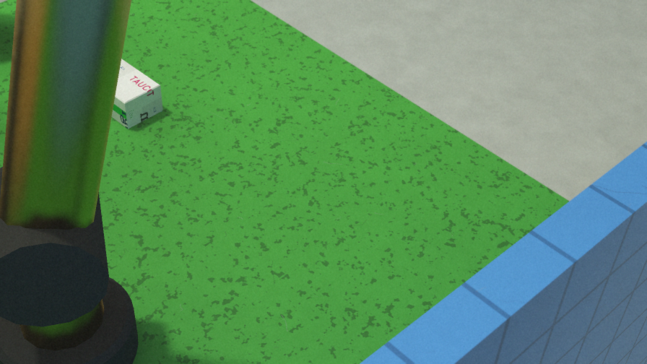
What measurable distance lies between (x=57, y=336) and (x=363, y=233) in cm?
24.3

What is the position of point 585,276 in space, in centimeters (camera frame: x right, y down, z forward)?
(10.0, 3.6, 33.8)

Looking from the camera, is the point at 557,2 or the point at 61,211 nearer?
the point at 61,211

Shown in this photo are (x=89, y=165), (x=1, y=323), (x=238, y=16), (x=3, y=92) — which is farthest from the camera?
(x=238, y=16)

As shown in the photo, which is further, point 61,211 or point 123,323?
point 123,323

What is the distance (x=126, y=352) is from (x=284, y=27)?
1.396ft

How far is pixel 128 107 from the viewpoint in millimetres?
739

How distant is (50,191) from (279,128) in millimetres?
328

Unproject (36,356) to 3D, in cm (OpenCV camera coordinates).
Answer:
(-17.3, 10.5, 53.5)

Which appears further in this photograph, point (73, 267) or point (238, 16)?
point (238, 16)

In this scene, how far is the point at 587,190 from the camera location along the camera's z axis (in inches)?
13.63

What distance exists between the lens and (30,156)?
0.443m

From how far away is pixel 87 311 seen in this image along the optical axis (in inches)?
19.94

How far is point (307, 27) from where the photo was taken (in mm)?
2380

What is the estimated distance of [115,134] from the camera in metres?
0.746

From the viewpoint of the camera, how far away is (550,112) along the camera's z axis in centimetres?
215.0

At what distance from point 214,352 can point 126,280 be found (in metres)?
0.090

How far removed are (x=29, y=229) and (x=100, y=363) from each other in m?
0.110

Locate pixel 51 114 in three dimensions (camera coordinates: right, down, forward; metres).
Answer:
(-0.131, -0.032, 0.426)

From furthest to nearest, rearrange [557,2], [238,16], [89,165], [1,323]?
[557,2] → [238,16] → [1,323] → [89,165]

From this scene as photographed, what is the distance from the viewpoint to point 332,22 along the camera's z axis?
2407 millimetres

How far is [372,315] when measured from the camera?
0.615 meters

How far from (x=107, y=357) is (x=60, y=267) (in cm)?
8.8
